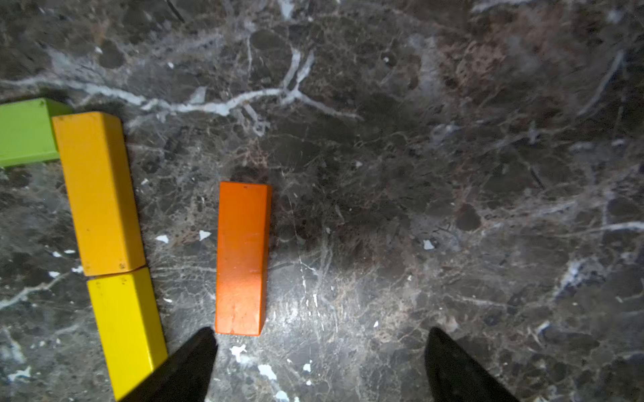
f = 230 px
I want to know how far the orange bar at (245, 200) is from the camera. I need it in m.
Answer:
0.135 m.
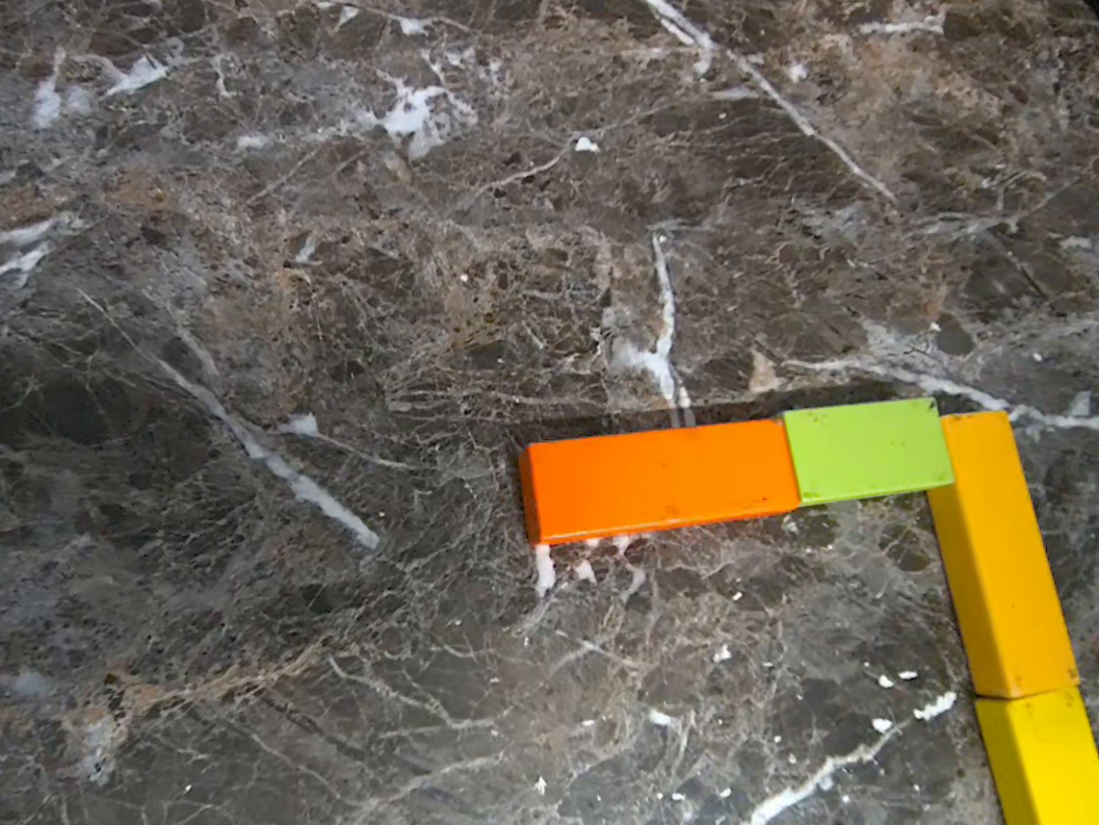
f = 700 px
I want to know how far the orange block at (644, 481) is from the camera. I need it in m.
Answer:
0.220 m.
